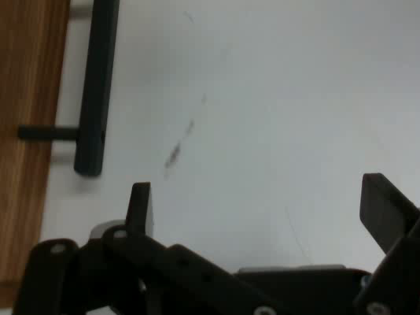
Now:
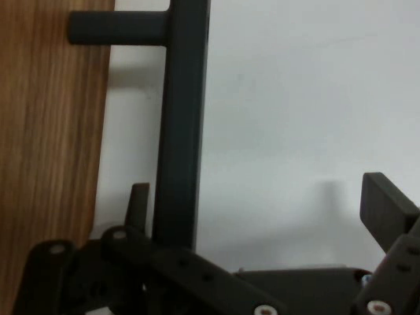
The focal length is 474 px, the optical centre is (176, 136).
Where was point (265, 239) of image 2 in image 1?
[272, 108]
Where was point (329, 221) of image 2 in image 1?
[312, 95]
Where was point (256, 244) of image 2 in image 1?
[266, 111]
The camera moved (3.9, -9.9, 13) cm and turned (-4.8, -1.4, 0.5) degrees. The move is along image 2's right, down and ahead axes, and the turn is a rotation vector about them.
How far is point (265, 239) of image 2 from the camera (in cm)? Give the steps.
Match in image 1: (272, 108)
Lens distortion: small
Corrected for the turn = (272, 108) rotated by (4.8, 1.4, -0.5) degrees = (285, 67)
Shift in y = 67 - 239 = -172 px
Pixels from centre = 67 - 136 = -69 px
Depth = (focal length * move down - pixels from centre * move ahead) / shift = (474 * (-9.9) - (-69) * 13) / (-172) = (-4692.6 - (-897)) / (-172) = -3795.6 / (-172) = 22.1 cm
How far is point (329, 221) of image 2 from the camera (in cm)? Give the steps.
Match in image 1: (312, 95)
Lens distortion: small
Corrected for the turn = (312, 95) rotated by (4.8, 1.4, -0.5) degrees = (326, 53)
Shift in y = 53 - 221 = -168 px
Pixels from centre = 53 - 136 = -83 px
Depth = (focal length * move down - pixels from centre * move ahead) / shift = (474 * (-9.9) - (-83) * 13) / (-168) = (-4692.6 - (-1079)) / (-168) = -3613.6 / (-168) = 21.5 cm
